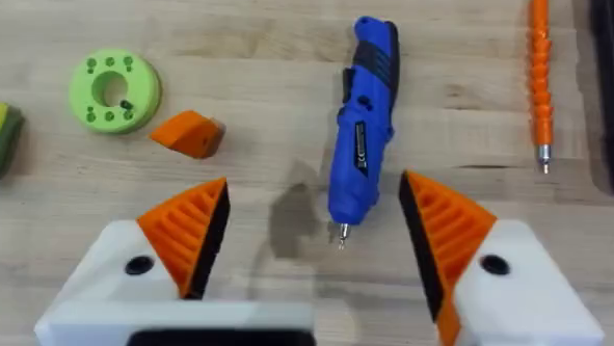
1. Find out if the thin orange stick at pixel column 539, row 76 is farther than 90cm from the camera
no
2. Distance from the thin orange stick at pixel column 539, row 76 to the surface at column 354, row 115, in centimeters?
approximately 19.6cm
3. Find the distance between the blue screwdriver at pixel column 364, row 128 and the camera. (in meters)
approximately 0.351m
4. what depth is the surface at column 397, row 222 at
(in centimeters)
approximately 38.5cm
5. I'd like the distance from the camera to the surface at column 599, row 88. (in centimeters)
approximately 39.1cm
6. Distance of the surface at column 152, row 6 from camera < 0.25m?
no
